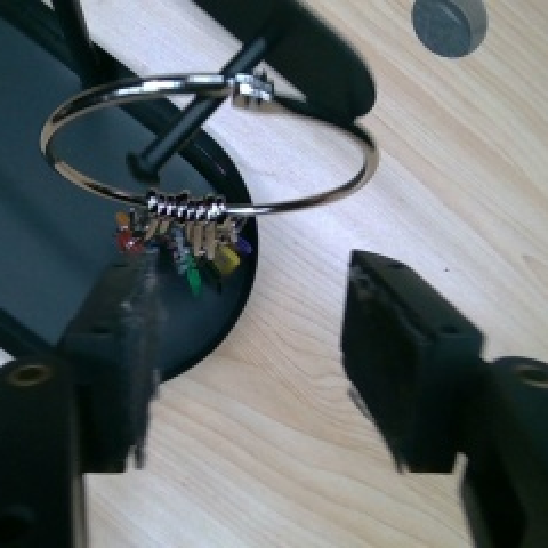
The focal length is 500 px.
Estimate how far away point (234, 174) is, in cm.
28.7
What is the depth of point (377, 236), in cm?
30.1
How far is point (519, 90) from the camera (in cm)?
31.1
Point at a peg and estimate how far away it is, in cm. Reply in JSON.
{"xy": [179, 135], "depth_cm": 10.2}
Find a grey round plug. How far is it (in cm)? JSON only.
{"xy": [448, 23], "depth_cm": 30.8}
